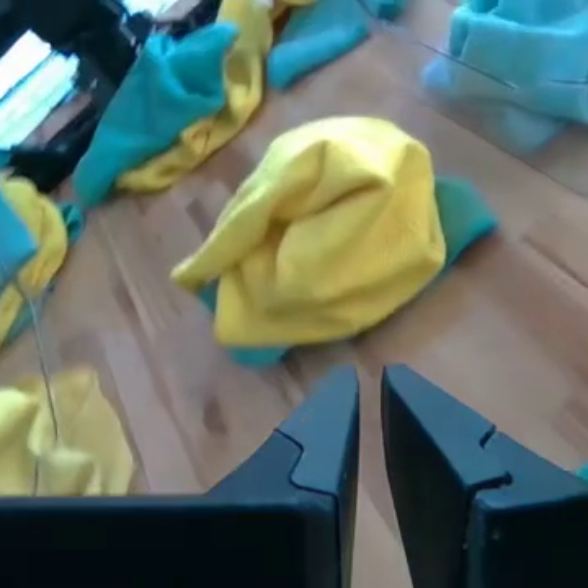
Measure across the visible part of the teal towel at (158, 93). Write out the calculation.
Actual size ≈ 20.7 cm
Edges: (88, 147), (236, 34)
Size in pixels = √((236 − 88)² + (147 − 34)²) = 186 px
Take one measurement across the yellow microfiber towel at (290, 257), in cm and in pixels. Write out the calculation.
Actual size ≈ 17.5 cm
Edges: (215, 314), (429, 155)
Size in pixels = √((429 − 215)² + (314 − 155)²) = 267 px
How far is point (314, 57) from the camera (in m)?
0.52
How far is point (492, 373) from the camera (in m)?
0.31
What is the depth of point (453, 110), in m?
0.42
